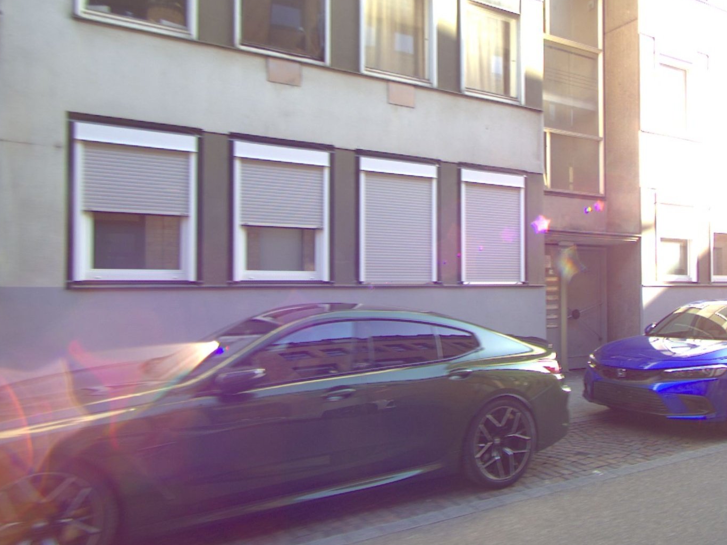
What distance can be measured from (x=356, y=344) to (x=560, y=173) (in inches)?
336

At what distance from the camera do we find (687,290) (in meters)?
9.61

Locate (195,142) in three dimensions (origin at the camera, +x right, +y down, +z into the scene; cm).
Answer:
(-192, -143, 619)

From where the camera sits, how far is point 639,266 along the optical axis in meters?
9.13

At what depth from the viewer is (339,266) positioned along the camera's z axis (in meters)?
6.82

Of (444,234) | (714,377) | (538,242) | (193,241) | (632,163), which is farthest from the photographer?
(632,163)

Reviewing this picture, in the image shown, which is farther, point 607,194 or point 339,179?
point 607,194

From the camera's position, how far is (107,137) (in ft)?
19.0

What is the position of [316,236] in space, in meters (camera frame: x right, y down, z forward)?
(-0.59, -0.44, 6.73)

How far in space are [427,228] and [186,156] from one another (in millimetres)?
3202

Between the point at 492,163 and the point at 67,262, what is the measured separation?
18.5 ft

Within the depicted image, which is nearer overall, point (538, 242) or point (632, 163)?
point (538, 242)

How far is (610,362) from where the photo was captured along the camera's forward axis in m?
5.85

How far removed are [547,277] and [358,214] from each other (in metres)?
4.21

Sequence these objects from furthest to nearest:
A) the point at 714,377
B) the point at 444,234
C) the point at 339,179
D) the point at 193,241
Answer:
1. the point at 444,234
2. the point at 339,179
3. the point at 193,241
4. the point at 714,377

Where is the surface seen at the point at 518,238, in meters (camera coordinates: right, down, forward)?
(2.41, -0.51, 7.94)

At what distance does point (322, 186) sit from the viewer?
263 inches

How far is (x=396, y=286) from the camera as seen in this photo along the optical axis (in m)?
7.11

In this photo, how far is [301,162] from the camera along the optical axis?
6620mm

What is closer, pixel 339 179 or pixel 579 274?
pixel 339 179

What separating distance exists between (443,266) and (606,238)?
375 cm

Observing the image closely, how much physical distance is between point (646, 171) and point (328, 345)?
7.46 metres

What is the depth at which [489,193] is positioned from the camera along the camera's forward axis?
7762 millimetres
